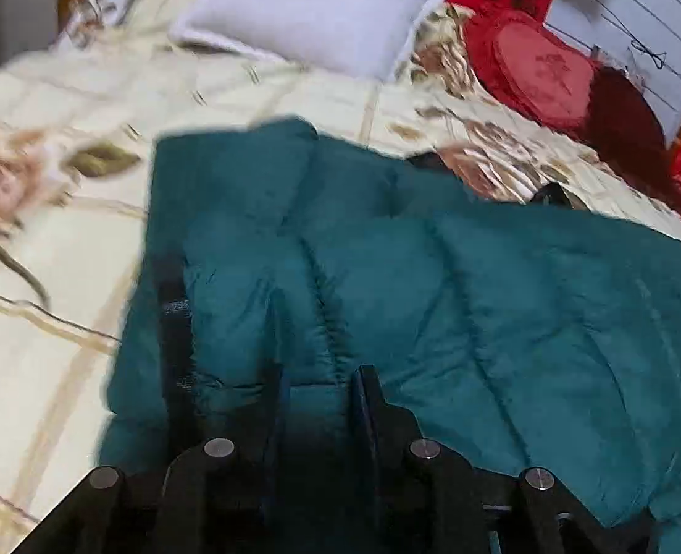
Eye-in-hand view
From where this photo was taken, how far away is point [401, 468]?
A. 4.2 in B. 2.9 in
B
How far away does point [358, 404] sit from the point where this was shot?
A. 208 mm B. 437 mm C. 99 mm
C
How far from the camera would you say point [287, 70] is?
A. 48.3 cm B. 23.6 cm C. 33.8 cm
A
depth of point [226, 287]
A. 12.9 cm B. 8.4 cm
A
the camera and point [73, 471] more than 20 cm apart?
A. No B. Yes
A
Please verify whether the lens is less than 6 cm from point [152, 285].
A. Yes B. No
B
